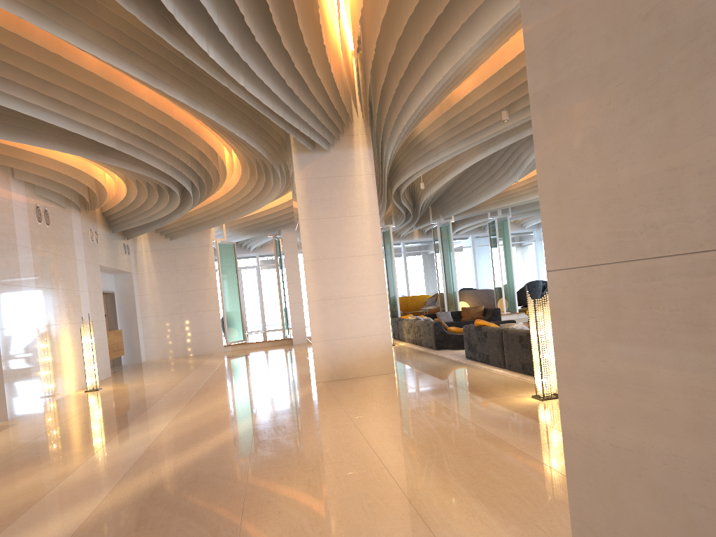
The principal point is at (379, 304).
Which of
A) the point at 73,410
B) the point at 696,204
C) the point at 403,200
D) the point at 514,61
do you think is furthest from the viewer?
the point at 403,200

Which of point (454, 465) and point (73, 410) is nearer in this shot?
point (454, 465)

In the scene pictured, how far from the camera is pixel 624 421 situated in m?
1.04

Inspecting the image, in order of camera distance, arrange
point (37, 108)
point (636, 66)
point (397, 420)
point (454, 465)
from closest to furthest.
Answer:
point (636, 66)
point (454, 465)
point (397, 420)
point (37, 108)

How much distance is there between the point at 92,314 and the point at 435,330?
7.43 meters

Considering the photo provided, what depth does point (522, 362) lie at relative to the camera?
808 cm

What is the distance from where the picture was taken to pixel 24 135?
754cm

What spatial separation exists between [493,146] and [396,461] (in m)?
7.50

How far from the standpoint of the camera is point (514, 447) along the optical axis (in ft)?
15.3

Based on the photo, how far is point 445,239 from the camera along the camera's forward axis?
2073 centimetres

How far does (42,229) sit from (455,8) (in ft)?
28.1

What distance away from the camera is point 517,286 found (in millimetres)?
28316

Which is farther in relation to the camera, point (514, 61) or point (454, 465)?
point (514, 61)

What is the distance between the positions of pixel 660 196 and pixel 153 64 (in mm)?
6156

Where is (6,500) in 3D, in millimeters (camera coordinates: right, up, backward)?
(-2772, -1457, -4611)

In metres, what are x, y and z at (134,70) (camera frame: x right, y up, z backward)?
(-2.29, 2.19, -5.79)

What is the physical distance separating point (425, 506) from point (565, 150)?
9.29ft

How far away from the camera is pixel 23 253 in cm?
995

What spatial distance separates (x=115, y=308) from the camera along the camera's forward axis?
57.5ft

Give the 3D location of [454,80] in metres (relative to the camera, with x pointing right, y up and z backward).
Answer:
(0.92, 2.77, -7.65)

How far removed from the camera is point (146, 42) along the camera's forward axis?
18.9 ft

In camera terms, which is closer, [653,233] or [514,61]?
[653,233]

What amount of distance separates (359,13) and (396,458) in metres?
4.20
